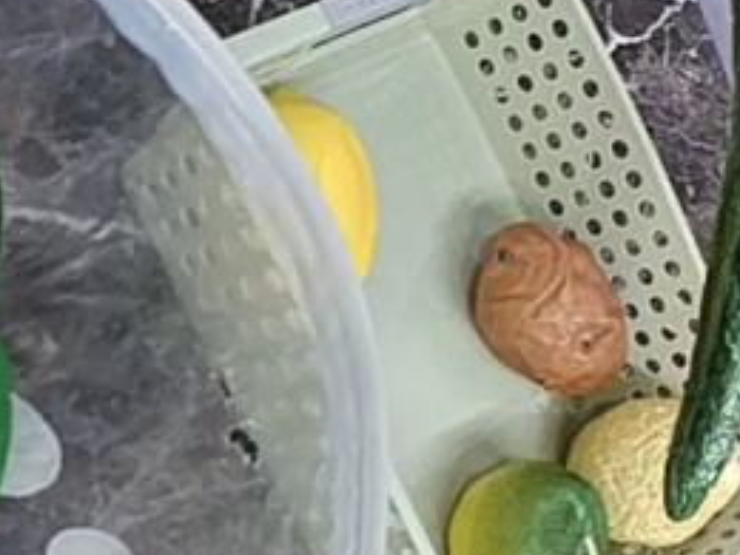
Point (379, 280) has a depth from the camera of 416 millimetres.
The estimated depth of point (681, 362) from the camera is 454 millimetres.
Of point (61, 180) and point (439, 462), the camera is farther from point (439, 462).
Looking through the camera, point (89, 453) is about 331 millimetres away.
